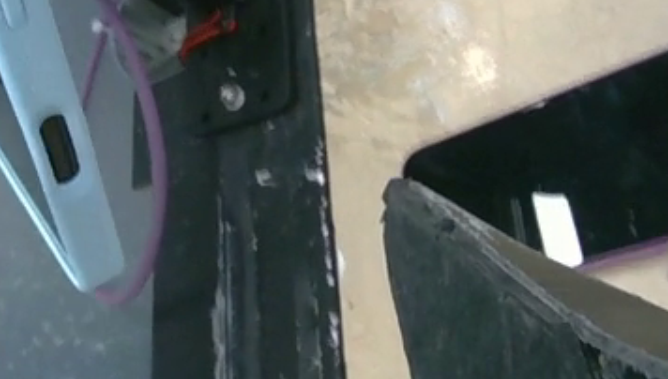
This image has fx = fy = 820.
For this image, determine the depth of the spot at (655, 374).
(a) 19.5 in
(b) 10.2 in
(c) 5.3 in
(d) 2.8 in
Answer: (d) 2.8 in
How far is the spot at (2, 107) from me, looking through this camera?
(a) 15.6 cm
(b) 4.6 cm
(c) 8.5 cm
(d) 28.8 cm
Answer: (a) 15.6 cm
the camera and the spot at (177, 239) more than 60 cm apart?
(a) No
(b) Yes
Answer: (a) No
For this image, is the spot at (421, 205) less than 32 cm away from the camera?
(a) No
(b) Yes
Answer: (b) Yes
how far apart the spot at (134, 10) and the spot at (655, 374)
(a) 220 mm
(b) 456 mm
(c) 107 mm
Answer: (b) 456 mm
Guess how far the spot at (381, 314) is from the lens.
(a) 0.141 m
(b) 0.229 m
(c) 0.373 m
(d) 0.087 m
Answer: (c) 0.373 m
